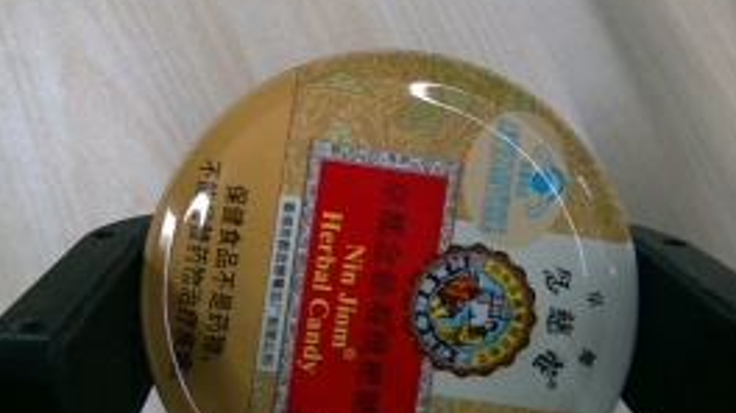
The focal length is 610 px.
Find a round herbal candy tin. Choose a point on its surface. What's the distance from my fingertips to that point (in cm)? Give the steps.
Where the fingertips would meet: pixel (364, 241), depth ≈ 11.2 cm
Round herbal candy tin: pixel (388, 294), depth ≈ 7.2 cm
Ahead = object depth - fingertip depth = 7.2 - 11.2 = -4.0 cm
Right of the fingertips ≈ 0.0 cm
Down from the fingertips ≈ 0.4 cm
Straight-line distance = √(ahead² + right² + down²) = √((-4.0)² + 0.0² + 0.4²) = 4.0 cm
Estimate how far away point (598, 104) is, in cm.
13.8
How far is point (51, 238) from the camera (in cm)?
14.0
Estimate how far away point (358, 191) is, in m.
0.073
